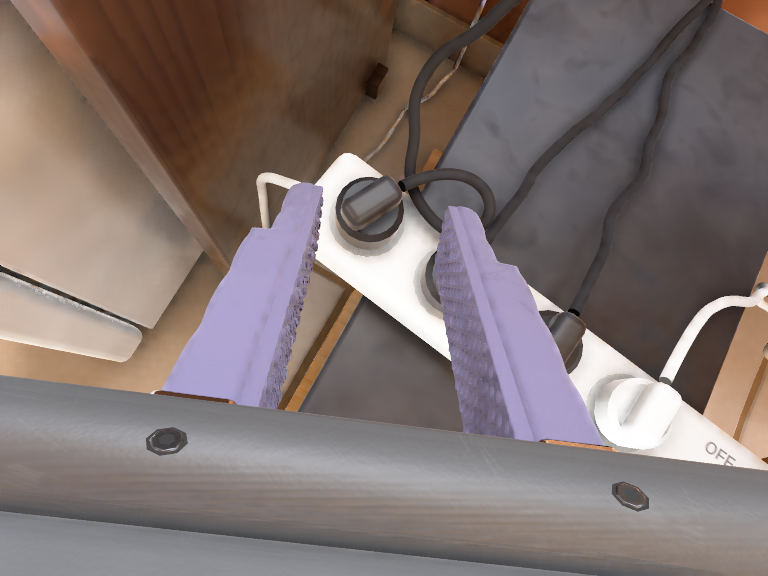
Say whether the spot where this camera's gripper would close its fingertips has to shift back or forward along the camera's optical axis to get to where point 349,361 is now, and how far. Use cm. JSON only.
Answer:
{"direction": "forward", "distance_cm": 12.0}

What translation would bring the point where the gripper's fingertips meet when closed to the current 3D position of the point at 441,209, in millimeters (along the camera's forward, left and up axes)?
(143, -36, 25)

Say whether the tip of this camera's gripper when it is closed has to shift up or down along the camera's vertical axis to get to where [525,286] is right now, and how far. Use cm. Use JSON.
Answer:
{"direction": "down", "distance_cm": 2.1}

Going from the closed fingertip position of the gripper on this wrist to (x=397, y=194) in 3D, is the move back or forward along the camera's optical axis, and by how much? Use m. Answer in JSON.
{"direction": "forward", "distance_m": 0.067}

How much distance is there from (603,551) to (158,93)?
0.328 m

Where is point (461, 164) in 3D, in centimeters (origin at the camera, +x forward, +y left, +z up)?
(35.7, -4.7, 7.5)

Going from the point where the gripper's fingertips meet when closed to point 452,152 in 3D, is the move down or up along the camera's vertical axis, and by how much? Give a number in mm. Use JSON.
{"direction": "up", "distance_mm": 61}

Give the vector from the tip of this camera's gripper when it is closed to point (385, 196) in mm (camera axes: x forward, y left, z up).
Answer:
(66, -2, 21)

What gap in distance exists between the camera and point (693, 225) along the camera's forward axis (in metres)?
0.366

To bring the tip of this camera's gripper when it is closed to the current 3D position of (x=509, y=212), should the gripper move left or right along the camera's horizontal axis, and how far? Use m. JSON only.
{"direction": "right", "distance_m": 0.065}

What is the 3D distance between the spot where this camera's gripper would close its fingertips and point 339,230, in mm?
91

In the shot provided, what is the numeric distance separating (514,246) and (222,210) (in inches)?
11.40

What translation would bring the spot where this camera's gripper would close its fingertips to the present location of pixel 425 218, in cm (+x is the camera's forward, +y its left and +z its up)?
(9.2, -2.2, 1.4)

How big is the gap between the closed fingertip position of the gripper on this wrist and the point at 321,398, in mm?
145

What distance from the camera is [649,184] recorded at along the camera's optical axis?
36.8 centimetres

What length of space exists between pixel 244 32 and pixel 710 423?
1.191ft

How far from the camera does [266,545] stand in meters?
0.060

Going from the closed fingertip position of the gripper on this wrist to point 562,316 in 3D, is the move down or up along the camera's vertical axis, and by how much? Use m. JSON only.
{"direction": "down", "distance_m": 0.035}

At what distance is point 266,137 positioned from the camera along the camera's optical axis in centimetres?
53.7

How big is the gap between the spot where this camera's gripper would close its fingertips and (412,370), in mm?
141
